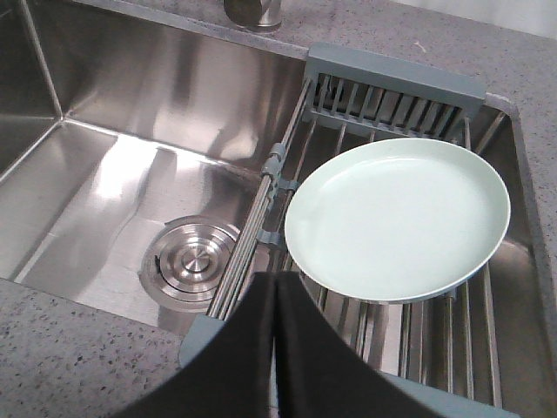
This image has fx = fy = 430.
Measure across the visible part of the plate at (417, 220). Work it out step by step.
True span ≈ 17.8 cm
Endpoints: (285, 220), (508, 220)
Span in pixels = 508 - 285 = 223 px
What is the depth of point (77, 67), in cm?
58.5
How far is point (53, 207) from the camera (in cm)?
55.7
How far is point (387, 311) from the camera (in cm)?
40.1
